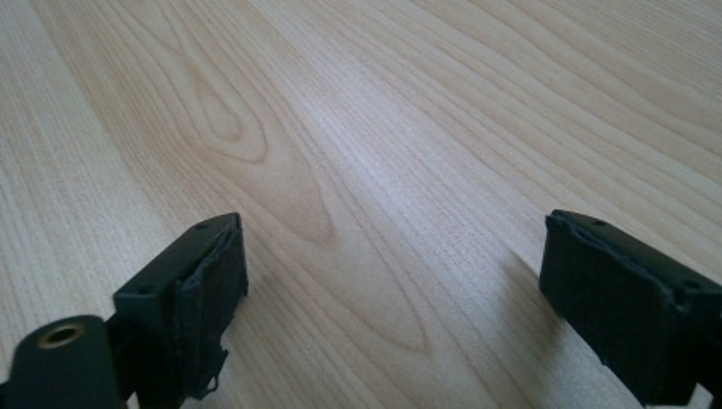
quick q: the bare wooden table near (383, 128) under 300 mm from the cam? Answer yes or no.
Yes.
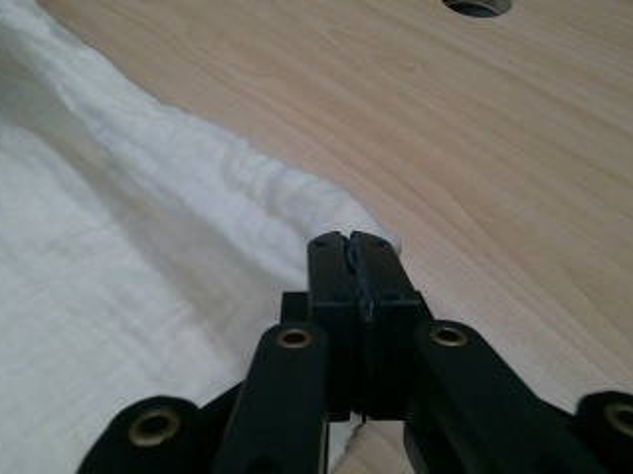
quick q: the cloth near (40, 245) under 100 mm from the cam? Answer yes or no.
No.
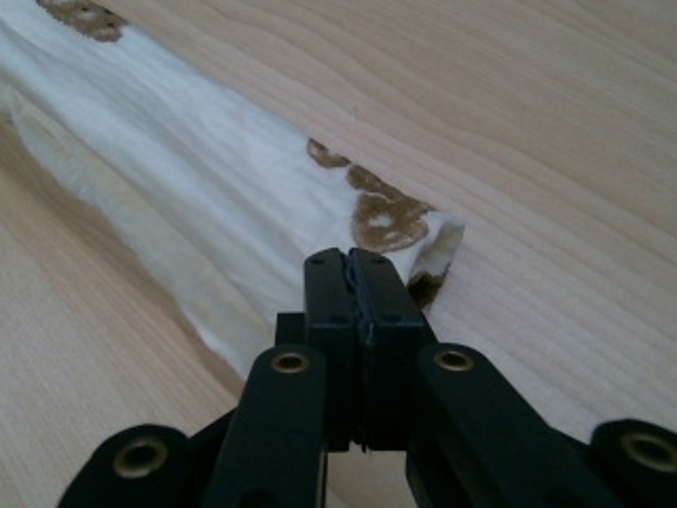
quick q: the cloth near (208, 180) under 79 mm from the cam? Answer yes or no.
No.
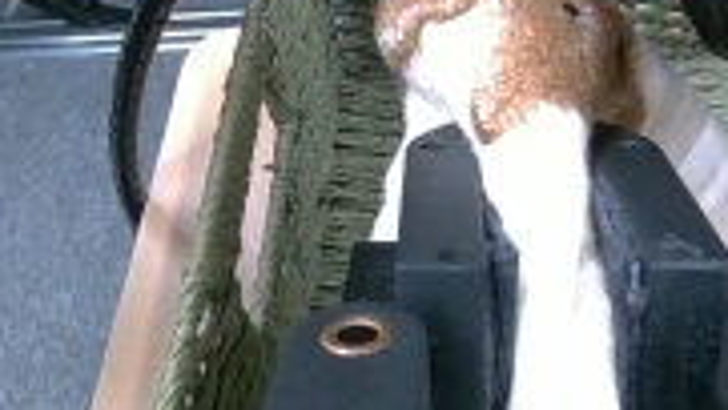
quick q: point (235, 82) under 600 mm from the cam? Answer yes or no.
Yes.
